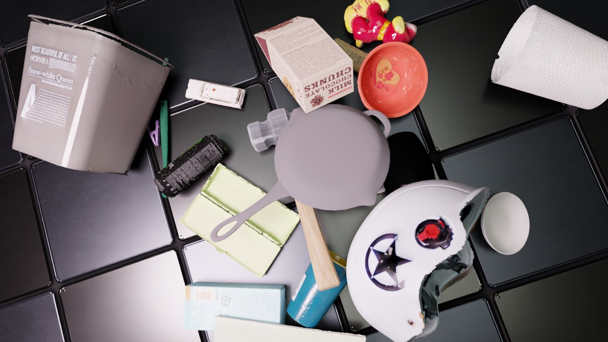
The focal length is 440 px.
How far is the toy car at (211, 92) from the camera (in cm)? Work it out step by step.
Opposite edges: (187, 88), (244, 99)
True size ≈ 11.0 cm
Size in the image = √((244 - 187)² + (99 - 88)²) = 58 px
Depth = focal length · true size / size in the image = 440 · 11.0 / 58 = 83.4 cm
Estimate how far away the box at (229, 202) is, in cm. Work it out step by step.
Opposite edges: (196, 195), (280, 250)
True size ≈ 18.3 cm
Size in the image = √((280 - 196)² + (250 - 195)²) = 100 px
Depth = focal length · true size / size in the image = 440 · 18.3 / 100 = 80.5 cm
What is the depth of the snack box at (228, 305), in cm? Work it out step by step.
Opposite edges: (184, 306), (285, 306)
True size ≈ 17.7 cm
Size in the image = 285 - 184 = 101 px
Depth = focal length · true size / size in the image = 440 · 17.7 / 101 = 77.1 cm
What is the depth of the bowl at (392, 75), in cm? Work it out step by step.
Opposite edges: (393, 41), (393, 118)
True size ≈ 13.6 cm
Size in the image = 118 - 41 = 77 px
Depth = focal length · true size / size in the image = 440 · 13.6 / 77 = 77.7 cm
